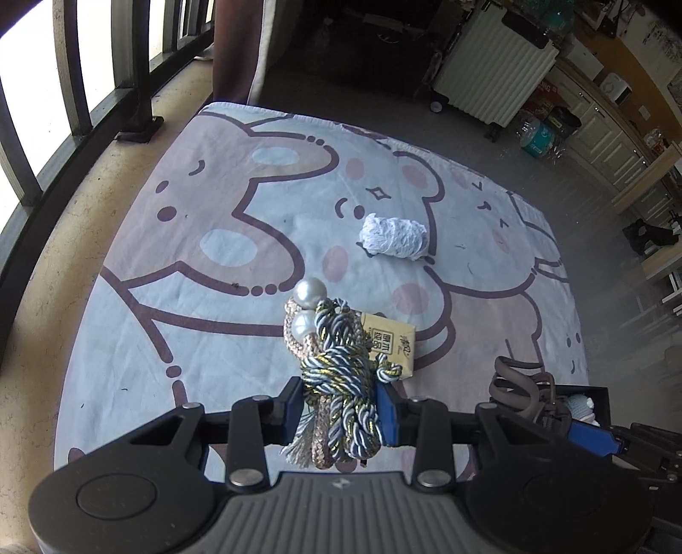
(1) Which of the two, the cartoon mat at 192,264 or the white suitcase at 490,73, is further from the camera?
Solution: the white suitcase
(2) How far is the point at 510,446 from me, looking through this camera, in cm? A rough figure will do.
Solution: 7 centimetres
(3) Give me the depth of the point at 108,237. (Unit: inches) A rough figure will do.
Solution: 14 inches
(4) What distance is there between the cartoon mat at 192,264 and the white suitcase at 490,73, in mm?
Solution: 1184 millimetres
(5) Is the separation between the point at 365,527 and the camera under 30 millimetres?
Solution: no
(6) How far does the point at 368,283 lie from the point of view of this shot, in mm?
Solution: 353 millimetres
